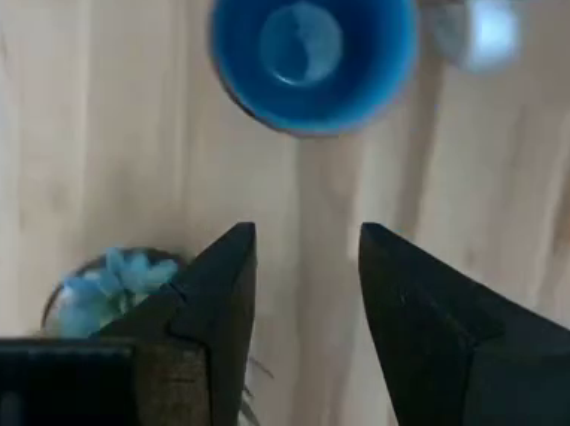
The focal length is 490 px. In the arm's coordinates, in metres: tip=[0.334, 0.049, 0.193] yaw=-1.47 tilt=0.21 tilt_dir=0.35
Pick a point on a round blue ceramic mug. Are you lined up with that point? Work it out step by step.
Round blue ceramic mug: pixel (311, 27)
Going straight down, the gripper lands at: (304, 147)
Offset right in the picture ~ 0.003 m
Offset up in the picture ~ 0.074 m
Picture right, in the arm's axes = (cos(yaw), sin(yaw)) = (cos(-1.47), sin(-1.47)) = (0.101, -0.995)
Picture up, in the arm's axes = (-sin(yaw), cos(yaw)) = (0.995, 0.101)
Move = offset right * picture right + offset up * picture up = 0.003 * (0.101, -0.995) + 0.074 * (0.995, 0.101) = (0.074, 0.004) m
Goal = tip + move = (0.334, 0.049) + (0.074, 0.004) = (0.408, 0.053) m
Distance to move = sqrt(0.074**2 + 0.004**2) = 0.074 m
Lined up (within 0.02 m)? 0.074 >= 0.02, so no
